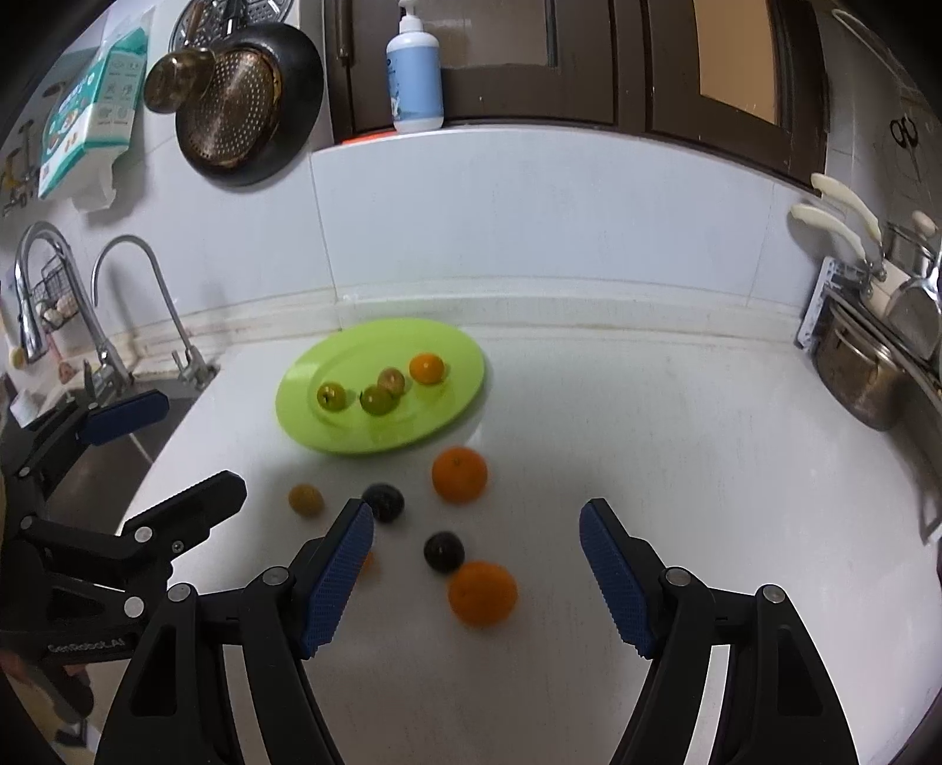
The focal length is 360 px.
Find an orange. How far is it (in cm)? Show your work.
Location: (460, 474)
Edge pixels: (460, 446), (460, 504)
Apparent size = 504 - 446 = 58 px
True size ≈ 4.1 cm
Distance = focal length * true size / apparent size = 360 * 4.1 / 58 = 25.4 cm
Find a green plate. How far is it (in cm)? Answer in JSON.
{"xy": [330, 436], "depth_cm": 30.1}
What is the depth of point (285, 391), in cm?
34.5
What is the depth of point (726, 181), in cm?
30.2
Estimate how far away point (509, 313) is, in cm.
44.0
